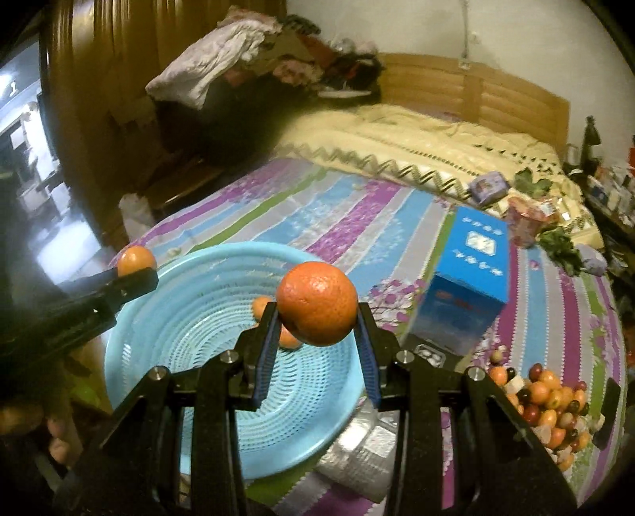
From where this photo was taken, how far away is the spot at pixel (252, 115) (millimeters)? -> 1122
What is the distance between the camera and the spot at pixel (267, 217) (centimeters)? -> 63.4
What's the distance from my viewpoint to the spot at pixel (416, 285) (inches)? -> 17.2
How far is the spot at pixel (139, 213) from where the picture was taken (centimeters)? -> 115.6
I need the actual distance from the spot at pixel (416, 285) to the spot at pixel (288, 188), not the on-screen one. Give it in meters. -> 0.489
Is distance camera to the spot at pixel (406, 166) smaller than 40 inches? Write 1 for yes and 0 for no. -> 1
